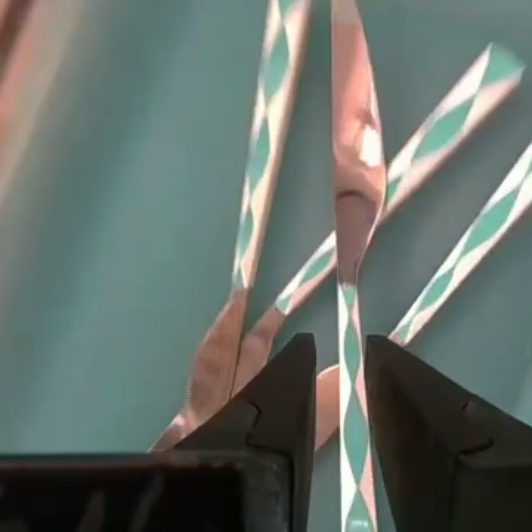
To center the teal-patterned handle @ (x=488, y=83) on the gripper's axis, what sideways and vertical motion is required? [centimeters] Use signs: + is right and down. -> (5.5, -6.0)
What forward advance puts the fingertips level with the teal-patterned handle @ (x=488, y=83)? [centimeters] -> 7.9
